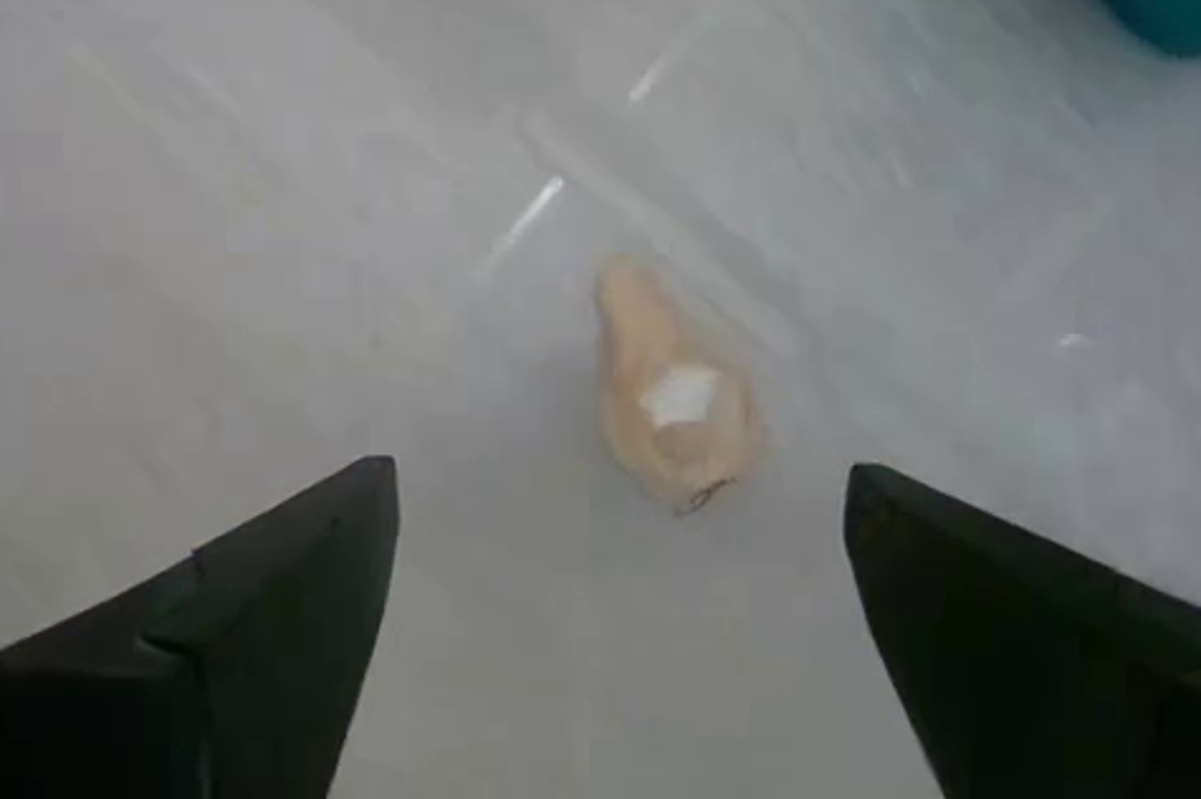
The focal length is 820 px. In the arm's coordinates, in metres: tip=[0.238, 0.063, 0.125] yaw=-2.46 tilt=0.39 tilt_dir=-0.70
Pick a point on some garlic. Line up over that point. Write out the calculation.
Garlic: pixel (673, 395)
Where the gripper would land: (624, 422)
Gap right in the image ~ 0.013 m
Gap up in the image ~ 0.007 m
Image right, in the arm's axes = (cos(yaw), sin(yaw)) = (cos(-2.46), sin(-2.46)) = (-0.777, -0.630)
Image up, in the arm's axes = (-sin(yaw), cos(yaw)) = (0.630, -0.777)
Move = gap right * image right + gap up * image up = 0.013 * (-0.777, -0.630) + 0.007 * (0.630, -0.777) = (-0.006, -0.014) m
Target = tip + move = (0.238, 0.063) + (-0.006, -0.014) = (0.232, 0.049) m
Length of the move = sqrt((-0.006)**2 + (-0.014)**2) = 0.015 m
Lined up to begin with (within 0.02 m)? 0.015 < 0.02, so yes
